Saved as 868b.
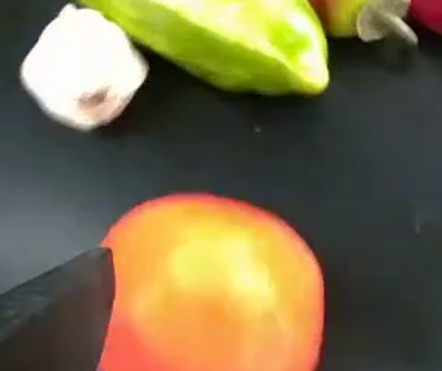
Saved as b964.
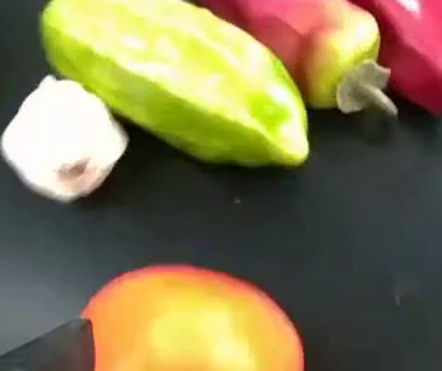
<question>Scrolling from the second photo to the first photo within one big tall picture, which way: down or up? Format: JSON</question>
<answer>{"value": "down"}</answer>
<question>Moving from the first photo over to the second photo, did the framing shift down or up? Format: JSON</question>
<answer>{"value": "up"}</answer>
